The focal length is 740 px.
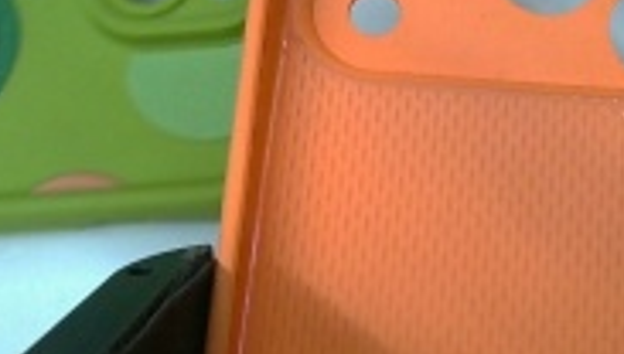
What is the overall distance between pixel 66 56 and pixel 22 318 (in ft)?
0.17

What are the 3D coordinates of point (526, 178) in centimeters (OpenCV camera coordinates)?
(2.6, 0.0, 8.9)

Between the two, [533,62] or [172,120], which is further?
[172,120]

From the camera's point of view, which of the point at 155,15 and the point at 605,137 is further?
the point at 155,15

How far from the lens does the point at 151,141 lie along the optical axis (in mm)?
145

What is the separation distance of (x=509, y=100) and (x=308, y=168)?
0.03m

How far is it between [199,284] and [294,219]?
0.050 ft

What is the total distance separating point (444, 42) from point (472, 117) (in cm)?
1.1

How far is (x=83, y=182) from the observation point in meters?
0.14

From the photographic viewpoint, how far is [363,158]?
9.4cm

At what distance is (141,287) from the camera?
0.265 feet

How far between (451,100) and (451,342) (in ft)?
0.10

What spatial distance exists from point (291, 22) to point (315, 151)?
0.059 ft

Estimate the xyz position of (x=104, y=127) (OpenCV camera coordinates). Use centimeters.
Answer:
(-3.8, -0.9, 14.8)

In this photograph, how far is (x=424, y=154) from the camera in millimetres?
92

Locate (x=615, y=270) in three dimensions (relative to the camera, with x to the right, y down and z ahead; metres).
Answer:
(0.036, 0.011, 0.084)

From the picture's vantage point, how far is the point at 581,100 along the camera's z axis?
9.0 centimetres

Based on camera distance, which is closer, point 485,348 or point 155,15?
point 485,348

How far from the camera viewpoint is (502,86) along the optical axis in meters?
0.09

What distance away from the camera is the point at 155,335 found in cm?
7.5

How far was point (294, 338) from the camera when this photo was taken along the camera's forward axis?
89mm
